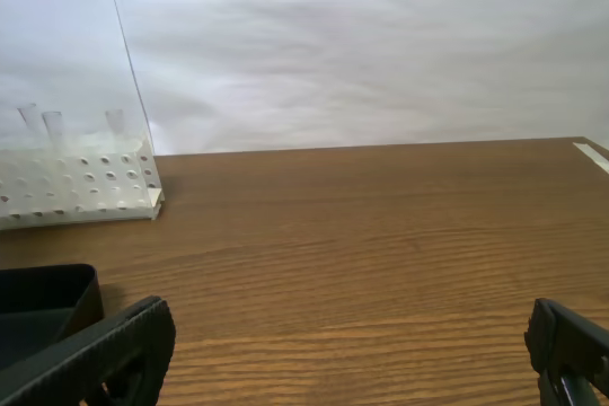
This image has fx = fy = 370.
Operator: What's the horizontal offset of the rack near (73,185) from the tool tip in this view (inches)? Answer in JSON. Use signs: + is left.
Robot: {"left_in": 12.3}
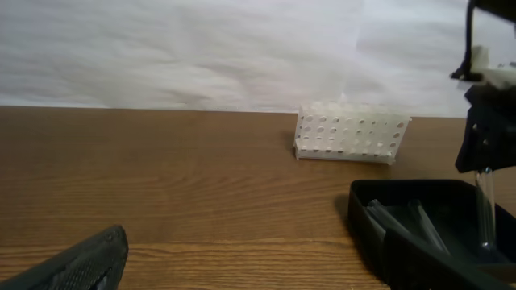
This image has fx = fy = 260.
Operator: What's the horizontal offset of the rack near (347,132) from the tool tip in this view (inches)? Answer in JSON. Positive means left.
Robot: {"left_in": -5.7}
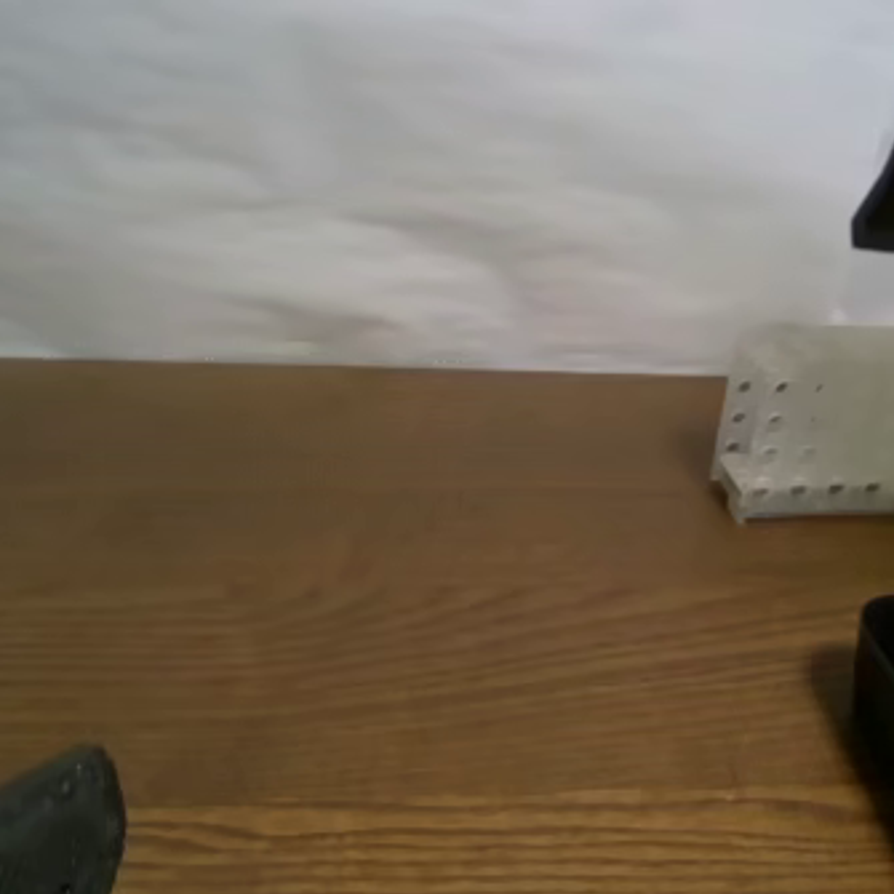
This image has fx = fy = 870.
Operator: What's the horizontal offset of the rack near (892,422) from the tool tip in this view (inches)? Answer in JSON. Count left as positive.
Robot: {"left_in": -6.6}
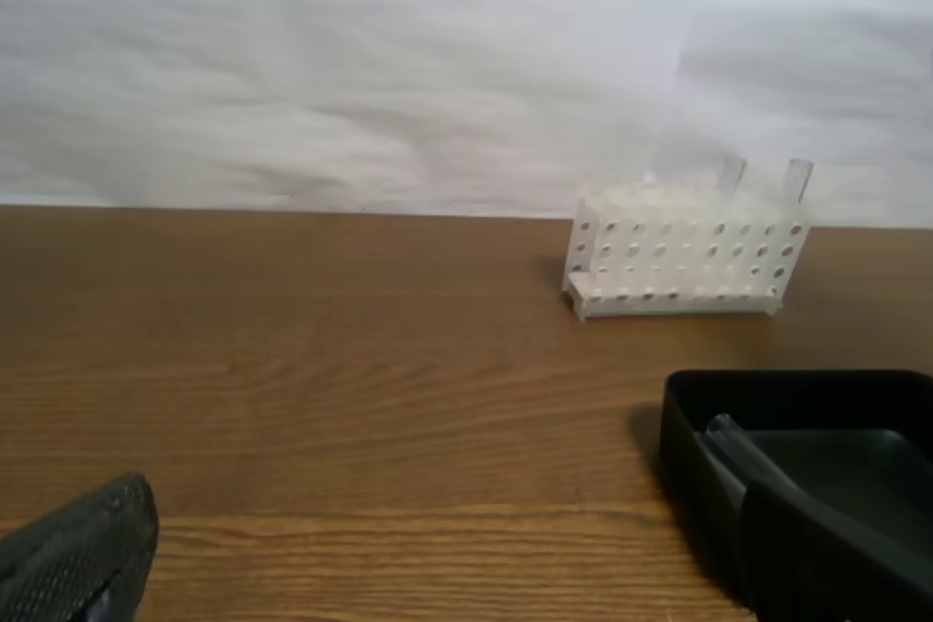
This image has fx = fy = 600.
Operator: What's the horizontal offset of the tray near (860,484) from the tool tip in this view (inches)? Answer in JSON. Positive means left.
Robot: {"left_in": -9.0}
